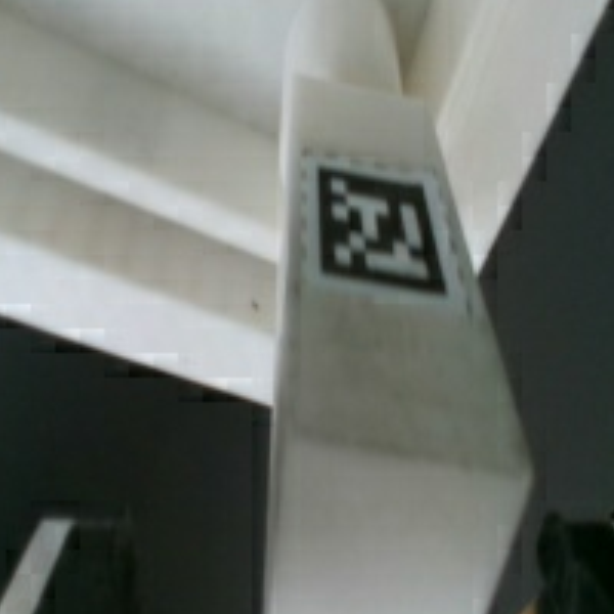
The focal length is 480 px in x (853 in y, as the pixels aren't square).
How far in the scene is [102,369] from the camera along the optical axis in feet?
0.662

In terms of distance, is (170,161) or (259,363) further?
(259,363)

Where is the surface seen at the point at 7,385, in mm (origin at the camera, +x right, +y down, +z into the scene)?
(-126, 19, 205)

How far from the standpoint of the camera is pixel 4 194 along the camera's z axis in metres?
0.136

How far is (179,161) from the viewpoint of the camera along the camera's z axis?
137 millimetres

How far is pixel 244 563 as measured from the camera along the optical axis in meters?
0.274

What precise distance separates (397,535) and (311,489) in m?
0.012

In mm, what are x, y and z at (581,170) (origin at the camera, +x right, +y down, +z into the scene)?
(92, -26, 163)

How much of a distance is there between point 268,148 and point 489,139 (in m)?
0.064

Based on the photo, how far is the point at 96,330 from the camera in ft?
0.496

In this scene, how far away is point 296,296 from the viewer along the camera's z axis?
7.1 centimetres

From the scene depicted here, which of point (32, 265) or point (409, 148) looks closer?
point (409, 148)

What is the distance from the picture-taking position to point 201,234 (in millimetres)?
150

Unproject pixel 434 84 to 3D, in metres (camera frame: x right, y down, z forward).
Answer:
(0.033, -0.033, 0.127)

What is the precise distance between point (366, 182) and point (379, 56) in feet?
0.158

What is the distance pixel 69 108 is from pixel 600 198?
6.67 inches

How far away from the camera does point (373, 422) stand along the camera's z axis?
6.1cm

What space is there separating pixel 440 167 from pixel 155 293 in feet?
0.292

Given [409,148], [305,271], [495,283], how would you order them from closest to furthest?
[305,271] → [409,148] → [495,283]

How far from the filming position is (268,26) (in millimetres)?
138

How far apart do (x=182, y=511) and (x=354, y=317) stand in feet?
0.659

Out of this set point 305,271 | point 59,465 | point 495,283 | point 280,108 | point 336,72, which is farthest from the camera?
point 59,465

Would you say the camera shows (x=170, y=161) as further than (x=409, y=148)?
Yes
